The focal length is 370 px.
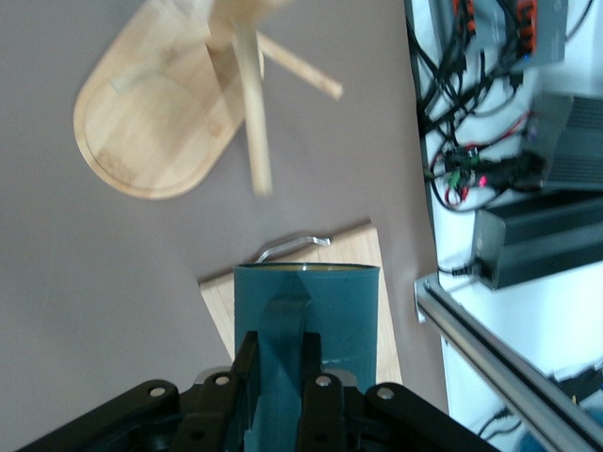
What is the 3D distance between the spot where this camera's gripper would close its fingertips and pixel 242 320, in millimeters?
29

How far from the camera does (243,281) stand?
17.6 cm

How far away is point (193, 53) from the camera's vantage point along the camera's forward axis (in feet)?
1.155

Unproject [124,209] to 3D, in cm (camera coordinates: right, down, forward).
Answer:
(-19.8, -2.3, 40.0)

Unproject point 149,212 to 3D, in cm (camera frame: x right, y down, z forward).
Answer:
(-17.4, -2.0, 40.8)

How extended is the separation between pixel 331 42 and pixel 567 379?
84.4 cm

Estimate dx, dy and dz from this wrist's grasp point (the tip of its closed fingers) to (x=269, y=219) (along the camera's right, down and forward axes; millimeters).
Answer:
(-32, -75, 288)

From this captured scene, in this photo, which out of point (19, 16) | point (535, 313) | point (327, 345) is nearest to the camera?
point (327, 345)

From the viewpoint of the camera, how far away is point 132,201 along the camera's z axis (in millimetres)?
399

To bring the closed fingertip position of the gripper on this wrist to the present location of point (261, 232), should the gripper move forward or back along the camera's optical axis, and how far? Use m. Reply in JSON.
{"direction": "forward", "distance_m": 0.291}

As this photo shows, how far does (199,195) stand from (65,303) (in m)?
0.202

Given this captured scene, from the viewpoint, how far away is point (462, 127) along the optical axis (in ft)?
1.566

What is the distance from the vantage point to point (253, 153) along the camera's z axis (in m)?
0.165

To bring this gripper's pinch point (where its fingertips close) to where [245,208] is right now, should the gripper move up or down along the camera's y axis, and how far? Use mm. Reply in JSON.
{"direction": "up", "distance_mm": 88}

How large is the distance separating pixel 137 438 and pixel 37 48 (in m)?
0.369

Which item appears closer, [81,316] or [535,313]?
[81,316]

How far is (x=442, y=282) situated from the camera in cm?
58.2

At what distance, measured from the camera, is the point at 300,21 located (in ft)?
1.235

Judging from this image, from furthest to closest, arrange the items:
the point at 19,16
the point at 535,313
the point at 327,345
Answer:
the point at 535,313 → the point at 19,16 → the point at 327,345

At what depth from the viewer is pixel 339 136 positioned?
1.431 ft

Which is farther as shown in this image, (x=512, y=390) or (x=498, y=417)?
(x=498, y=417)

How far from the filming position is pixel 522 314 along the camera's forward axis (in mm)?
674

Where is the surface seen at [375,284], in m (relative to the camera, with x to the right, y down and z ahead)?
(0.035, 0.027, 0.180)

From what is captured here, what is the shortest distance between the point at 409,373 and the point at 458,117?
0.429 metres

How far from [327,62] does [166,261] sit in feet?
0.965

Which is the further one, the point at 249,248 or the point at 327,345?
the point at 249,248

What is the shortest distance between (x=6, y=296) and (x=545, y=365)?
0.933m
